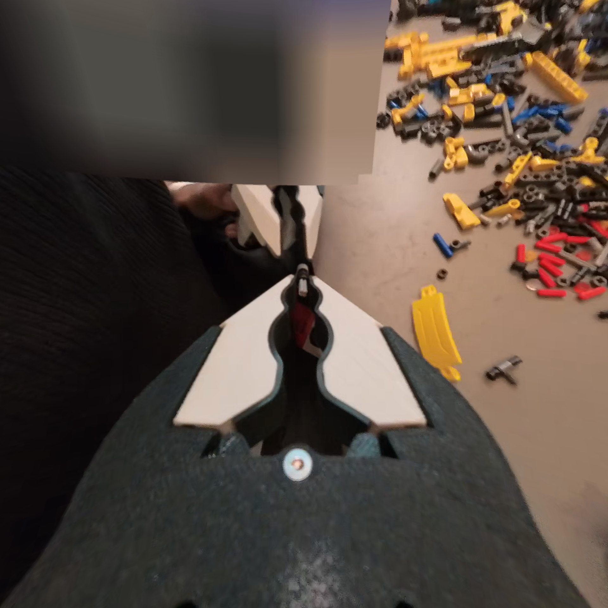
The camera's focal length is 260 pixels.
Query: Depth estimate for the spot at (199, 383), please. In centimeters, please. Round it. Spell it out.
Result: seven centimetres
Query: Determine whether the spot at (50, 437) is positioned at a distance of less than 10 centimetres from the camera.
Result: no
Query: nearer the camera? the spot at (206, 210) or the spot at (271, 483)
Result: the spot at (271, 483)
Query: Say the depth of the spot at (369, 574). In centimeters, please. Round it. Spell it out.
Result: four centimetres
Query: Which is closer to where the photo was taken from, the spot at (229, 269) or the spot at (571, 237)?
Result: the spot at (571, 237)
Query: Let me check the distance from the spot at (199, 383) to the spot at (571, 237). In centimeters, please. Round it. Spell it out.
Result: twenty-seven centimetres
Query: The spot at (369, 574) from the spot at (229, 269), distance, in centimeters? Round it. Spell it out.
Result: twenty-eight centimetres
